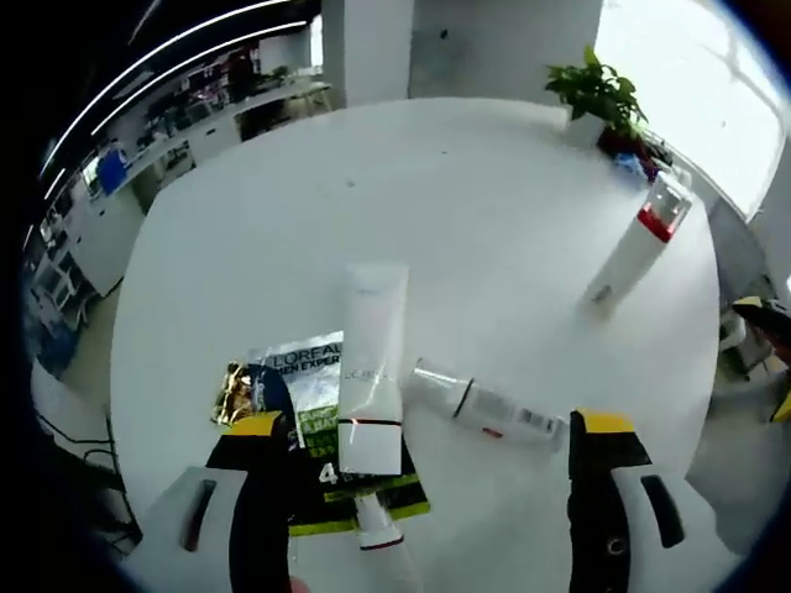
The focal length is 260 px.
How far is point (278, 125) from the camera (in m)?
2.05
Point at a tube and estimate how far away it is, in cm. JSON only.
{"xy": [368, 402], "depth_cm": 15.6}
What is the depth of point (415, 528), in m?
0.13
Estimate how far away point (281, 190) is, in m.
0.36
